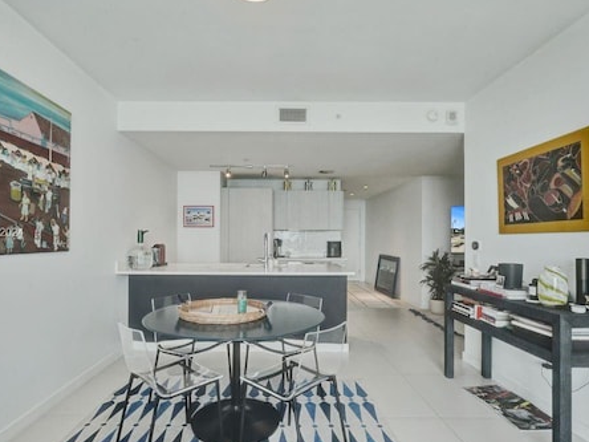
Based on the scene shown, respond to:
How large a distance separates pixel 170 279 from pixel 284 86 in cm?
242

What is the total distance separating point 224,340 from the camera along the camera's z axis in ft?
5.99

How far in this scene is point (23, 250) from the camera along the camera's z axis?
7.31ft

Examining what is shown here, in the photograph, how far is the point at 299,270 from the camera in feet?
13.3

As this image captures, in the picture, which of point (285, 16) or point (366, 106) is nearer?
point (285, 16)

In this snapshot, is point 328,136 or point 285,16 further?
point 328,136

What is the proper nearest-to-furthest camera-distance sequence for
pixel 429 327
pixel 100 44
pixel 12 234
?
pixel 12 234 → pixel 100 44 → pixel 429 327

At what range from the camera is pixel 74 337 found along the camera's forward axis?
9.16ft

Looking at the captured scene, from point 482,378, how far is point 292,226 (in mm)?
4259

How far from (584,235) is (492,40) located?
1515 millimetres

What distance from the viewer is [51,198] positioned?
8.24ft

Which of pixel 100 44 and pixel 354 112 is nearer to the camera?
pixel 100 44

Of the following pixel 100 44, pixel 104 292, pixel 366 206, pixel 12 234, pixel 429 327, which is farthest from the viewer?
pixel 366 206

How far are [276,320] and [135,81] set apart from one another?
259 cm

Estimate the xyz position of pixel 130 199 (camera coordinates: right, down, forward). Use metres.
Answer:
(-1.93, -0.24, 3.98)

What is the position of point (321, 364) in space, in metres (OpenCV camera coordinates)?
(0.17, 0.91, 2.14)

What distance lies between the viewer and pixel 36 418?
2306mm

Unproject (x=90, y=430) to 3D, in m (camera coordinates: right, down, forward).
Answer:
(-1.36, 1.40, 2.19)

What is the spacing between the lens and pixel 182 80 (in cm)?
318

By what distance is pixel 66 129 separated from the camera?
9.00 feet

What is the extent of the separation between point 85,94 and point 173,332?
2.41 m

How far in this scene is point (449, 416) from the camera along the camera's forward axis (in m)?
2.50

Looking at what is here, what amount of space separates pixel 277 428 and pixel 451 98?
346cm
